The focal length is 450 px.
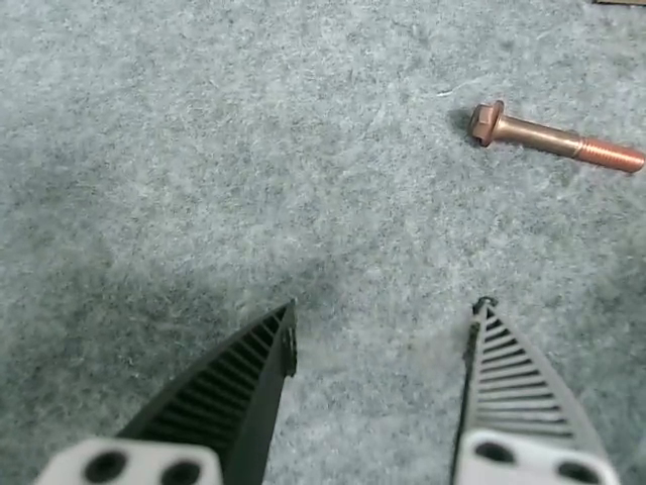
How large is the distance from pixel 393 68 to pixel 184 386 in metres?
0.186

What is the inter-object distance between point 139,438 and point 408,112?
18.2cm

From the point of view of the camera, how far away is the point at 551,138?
0.653ft

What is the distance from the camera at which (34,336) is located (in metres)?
0.190

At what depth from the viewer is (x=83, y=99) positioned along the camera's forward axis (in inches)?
9.05

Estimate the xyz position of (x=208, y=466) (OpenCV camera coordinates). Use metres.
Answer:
(-0.018, 0.035, 0.072)

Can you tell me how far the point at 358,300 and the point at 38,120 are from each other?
0.182 metres

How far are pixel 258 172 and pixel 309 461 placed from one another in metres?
0.122

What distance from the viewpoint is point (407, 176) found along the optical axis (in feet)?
0.672

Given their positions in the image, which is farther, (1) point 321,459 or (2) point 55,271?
(2) point 55,271

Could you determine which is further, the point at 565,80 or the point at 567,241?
the point at 565,80

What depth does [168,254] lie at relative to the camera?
19.8 cm

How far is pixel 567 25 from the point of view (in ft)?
0.750

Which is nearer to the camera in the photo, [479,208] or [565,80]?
[479,208]

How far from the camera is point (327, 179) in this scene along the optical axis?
207 mm

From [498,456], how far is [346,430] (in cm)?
10.3

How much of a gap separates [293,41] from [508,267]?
0.153 m

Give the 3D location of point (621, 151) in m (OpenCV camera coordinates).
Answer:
(0.128, -0.039, 0.196)

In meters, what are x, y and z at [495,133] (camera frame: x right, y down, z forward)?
(0.075, -0.047, 0.202)

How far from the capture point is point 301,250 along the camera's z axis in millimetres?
195

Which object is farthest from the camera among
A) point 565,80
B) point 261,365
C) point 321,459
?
point 565,80

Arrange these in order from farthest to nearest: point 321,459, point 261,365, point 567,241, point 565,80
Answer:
point 565,80 > point 567,241 > point 321,459 > point 261,365

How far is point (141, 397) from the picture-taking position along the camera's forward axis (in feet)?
0.586
